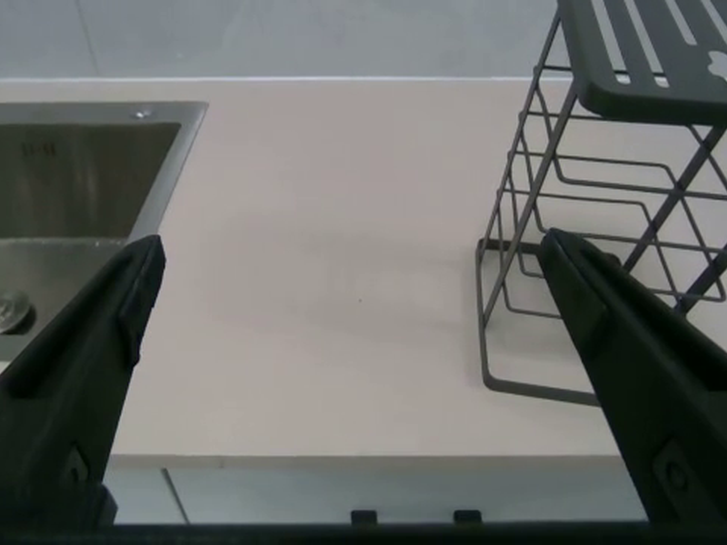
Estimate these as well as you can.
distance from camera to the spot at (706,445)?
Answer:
7.8 cm
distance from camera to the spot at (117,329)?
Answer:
9.4 cm
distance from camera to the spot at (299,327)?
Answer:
35.6 cm
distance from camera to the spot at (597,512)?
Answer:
39.3 cm
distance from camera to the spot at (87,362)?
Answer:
8.1 cm
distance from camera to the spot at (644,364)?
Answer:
9.3 cm
